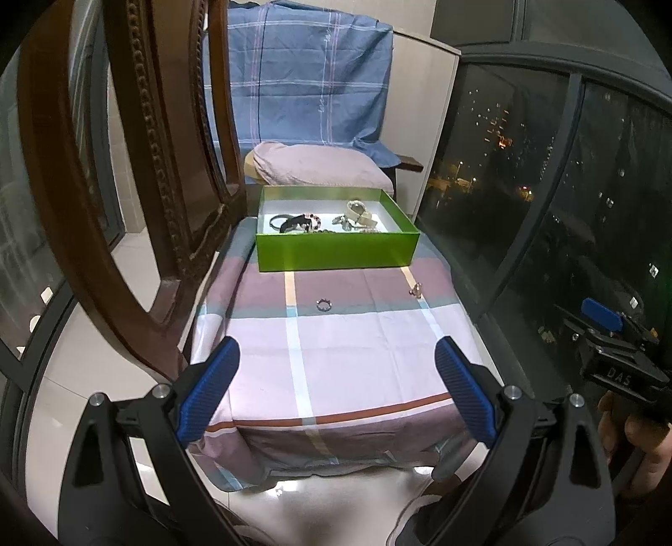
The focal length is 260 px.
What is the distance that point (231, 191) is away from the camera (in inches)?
16.74

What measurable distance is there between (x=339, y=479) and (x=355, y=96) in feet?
4.62

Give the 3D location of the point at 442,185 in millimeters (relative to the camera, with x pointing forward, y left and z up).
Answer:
(1280, -581, 443)

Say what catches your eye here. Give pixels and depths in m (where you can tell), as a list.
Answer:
- open box (336, 251): 0.417 m
- cloth-covered counter (357, 356): 0.312 m
- small crown-edged ring (324, 305)
- pale watch (361, 211): 0.578 m

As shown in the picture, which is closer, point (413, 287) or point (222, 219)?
point (222, 219)

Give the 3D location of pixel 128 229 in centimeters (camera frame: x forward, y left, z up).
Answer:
(105.8, 112.6, 20.2)

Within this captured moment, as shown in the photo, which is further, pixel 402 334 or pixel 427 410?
pixel 402 334

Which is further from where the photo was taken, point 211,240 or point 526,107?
point 526,107

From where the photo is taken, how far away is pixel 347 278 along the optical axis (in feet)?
1.40

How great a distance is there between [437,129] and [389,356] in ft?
4.26

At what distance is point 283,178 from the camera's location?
58.4cm

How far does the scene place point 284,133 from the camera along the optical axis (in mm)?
1022

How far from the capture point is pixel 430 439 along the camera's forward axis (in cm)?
29.0

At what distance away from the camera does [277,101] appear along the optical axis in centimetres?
95.5

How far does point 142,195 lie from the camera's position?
193 mm

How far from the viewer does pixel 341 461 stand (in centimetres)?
34.4

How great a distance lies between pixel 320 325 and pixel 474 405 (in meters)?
0.29

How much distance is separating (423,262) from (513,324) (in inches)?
23.90
